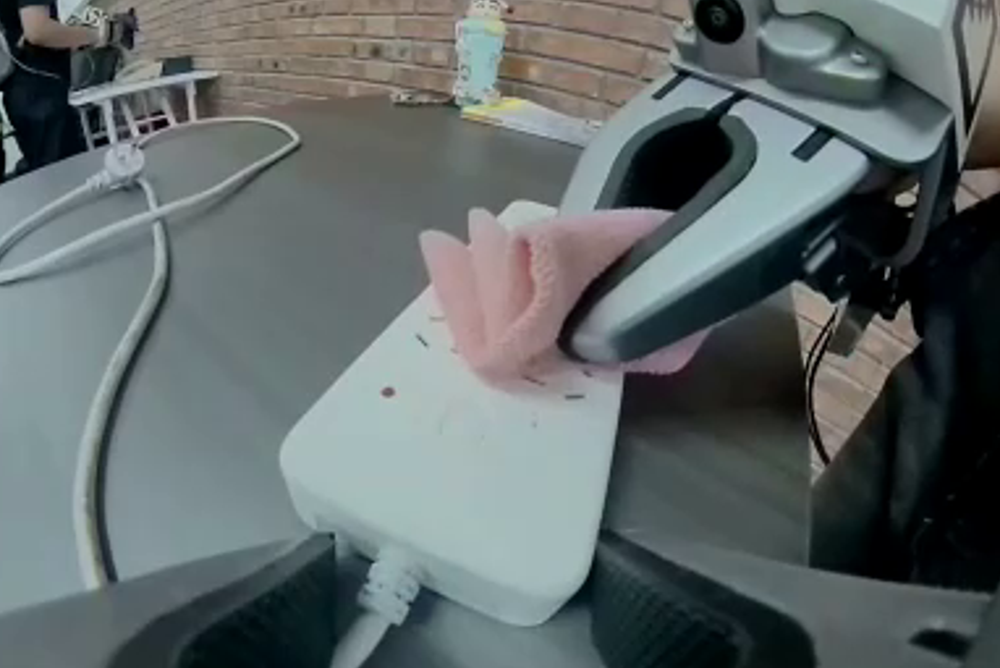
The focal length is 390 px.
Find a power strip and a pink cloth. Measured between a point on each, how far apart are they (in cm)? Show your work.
Power strip: pixel (459, 478), depth ≈ 9.7 cm
Pink cloth: pixel (519, 284), depth ≈ 10.8 cm
Offset in the image plane ≈ 5.3 cm
Depth offset = 10.8 − 9.7 = 1.1 cm
Total distance = √(offset in the image plane² + depth offset²) = √(5.3² + 1.1²) = 5.4 cm
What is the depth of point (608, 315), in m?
0.110
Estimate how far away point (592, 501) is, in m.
0.096
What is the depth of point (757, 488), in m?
0.136
